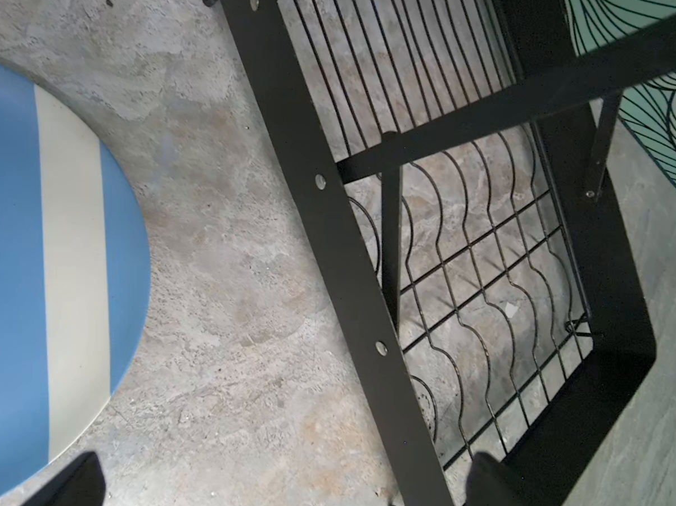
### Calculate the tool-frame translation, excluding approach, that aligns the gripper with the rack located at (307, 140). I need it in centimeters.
The alignment correction needed for the rack located at (307, 140) in gripper coordinates is 1.2 cm to the right and 4.6 cm up.

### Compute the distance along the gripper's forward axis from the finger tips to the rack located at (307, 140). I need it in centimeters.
Around 14.1 cm forward.

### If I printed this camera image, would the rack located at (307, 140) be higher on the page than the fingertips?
Yes.

